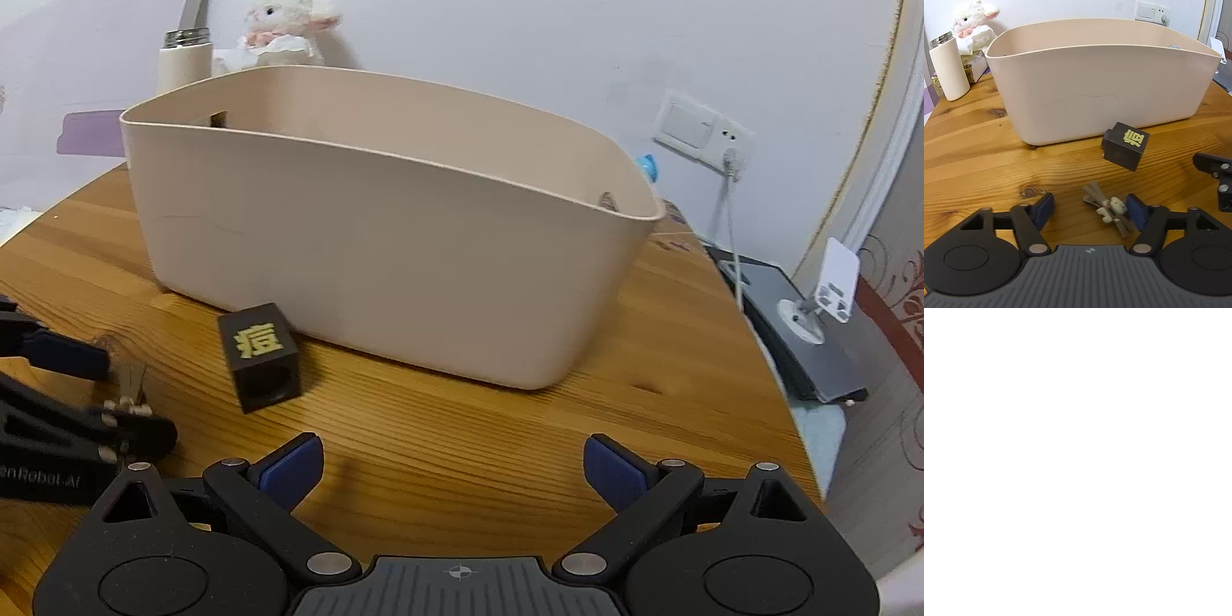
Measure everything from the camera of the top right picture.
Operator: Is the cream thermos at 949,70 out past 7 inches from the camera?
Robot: yes
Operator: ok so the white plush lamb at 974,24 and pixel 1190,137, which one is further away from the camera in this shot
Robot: the white plush lamb at 974,24
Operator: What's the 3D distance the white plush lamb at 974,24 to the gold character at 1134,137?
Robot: about 19.9 inches
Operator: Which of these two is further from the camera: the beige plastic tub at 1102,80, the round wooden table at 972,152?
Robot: the round wooden table
